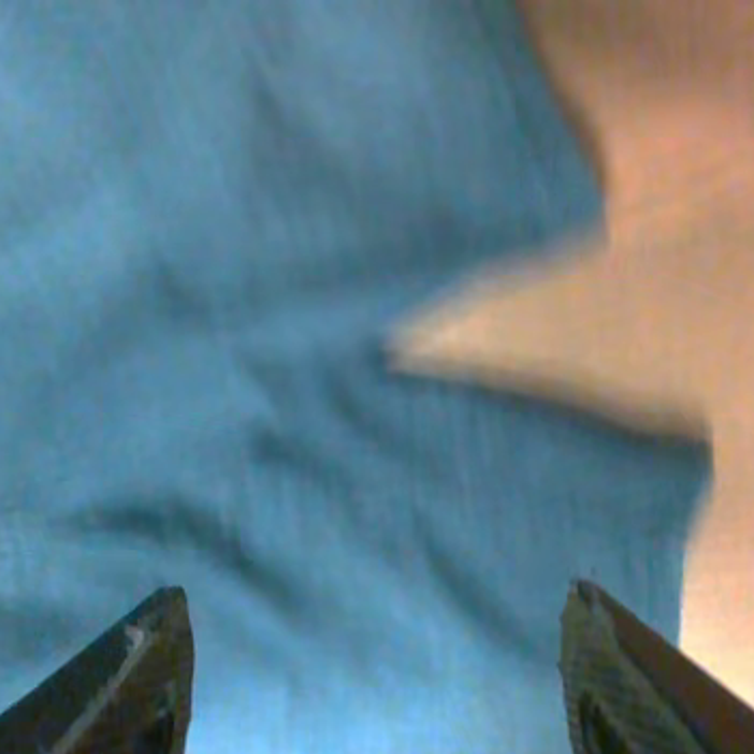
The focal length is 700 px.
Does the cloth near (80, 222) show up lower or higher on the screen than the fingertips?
higher
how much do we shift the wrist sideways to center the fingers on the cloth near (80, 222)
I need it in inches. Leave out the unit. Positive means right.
-4.8
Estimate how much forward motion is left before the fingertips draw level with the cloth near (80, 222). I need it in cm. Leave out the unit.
21.8
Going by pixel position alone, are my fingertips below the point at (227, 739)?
no
